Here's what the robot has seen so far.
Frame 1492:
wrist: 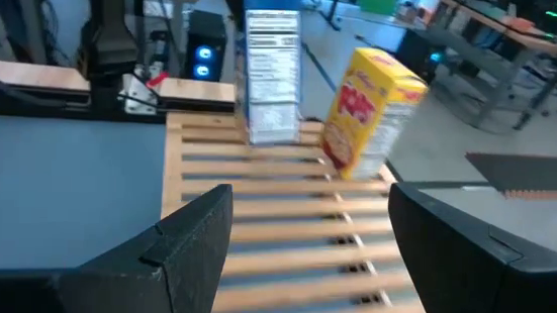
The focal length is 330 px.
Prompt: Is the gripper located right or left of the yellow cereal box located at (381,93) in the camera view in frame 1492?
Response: left

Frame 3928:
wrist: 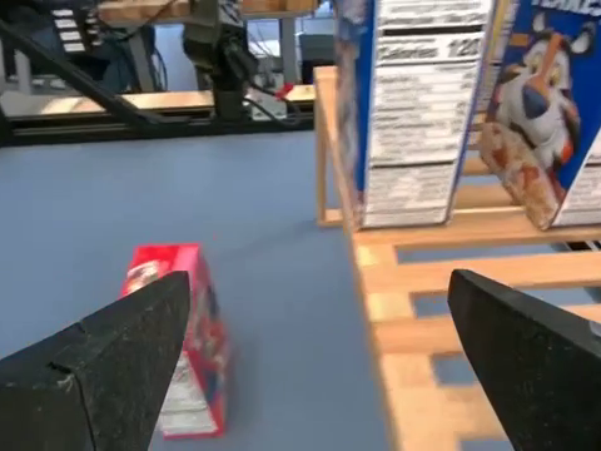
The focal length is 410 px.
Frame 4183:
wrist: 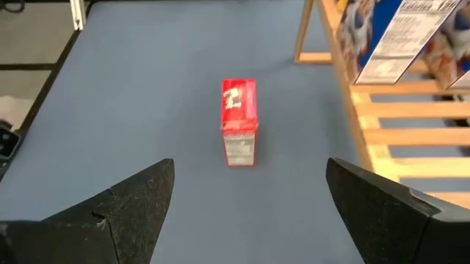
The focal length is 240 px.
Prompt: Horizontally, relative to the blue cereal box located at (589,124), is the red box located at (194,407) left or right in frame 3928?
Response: left

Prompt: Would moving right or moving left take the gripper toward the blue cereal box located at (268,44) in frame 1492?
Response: left

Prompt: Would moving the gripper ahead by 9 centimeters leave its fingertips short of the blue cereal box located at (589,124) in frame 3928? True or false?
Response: False

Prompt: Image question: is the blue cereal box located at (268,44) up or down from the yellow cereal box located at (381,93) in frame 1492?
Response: up

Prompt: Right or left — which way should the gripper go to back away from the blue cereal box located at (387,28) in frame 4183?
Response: left

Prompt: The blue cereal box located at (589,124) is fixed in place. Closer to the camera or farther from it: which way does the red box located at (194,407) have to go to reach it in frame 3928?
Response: closer

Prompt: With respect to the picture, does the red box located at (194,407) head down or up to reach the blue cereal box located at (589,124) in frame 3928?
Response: up

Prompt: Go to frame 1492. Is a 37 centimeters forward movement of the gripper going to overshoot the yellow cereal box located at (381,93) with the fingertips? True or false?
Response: True

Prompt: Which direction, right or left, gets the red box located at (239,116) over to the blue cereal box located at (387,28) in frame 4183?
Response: right

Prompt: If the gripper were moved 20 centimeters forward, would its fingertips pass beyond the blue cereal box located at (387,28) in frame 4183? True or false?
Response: True

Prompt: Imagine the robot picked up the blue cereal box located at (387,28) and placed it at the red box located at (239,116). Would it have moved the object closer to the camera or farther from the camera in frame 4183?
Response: farther

